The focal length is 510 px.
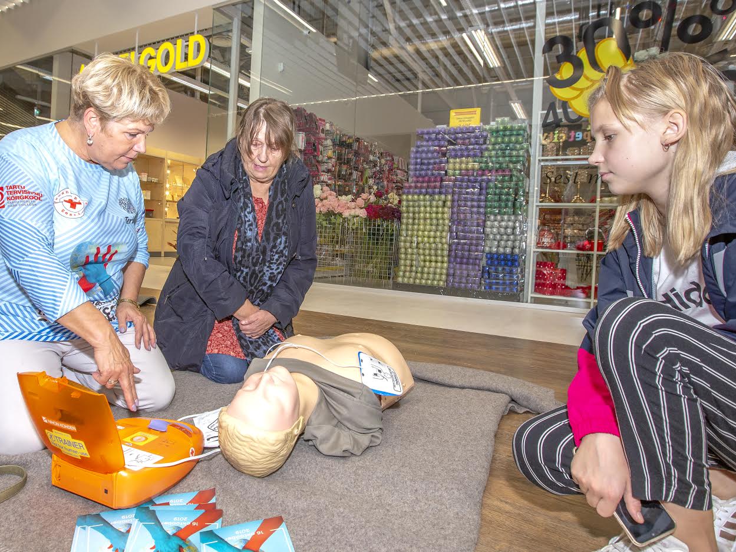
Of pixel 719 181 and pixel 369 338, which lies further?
pixel 369 338

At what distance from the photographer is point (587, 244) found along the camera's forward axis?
552 cm

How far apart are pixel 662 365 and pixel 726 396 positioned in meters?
0.11

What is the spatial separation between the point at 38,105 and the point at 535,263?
963cm

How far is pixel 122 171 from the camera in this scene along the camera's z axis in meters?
1.85

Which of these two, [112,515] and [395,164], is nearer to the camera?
[112,515]

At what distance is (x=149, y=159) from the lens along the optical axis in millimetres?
11561

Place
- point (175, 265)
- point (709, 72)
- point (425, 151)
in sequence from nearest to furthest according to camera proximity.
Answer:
point (709, 72), point (175, 265), point (425, 151)

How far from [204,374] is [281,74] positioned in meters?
6.00

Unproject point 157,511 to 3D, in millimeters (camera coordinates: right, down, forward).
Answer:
(-452, 505, 1087)

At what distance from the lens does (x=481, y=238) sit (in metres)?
5.92

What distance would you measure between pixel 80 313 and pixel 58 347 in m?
0.44

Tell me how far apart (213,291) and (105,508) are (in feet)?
3.41

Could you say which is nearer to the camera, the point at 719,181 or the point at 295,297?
the point at 719,181

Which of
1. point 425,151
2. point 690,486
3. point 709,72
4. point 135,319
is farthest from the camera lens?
point 425,151

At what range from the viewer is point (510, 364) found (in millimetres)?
2910

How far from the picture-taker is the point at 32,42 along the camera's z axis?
351 inches

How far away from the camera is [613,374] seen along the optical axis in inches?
39.8

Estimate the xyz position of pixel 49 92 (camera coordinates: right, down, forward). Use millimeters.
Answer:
(-5883, -3394, 9283)

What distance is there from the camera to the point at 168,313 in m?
2.29

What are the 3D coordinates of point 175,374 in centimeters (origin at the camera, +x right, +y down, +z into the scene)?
(-88, 45, 232)

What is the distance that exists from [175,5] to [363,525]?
7718mm

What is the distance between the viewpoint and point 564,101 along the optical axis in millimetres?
5707
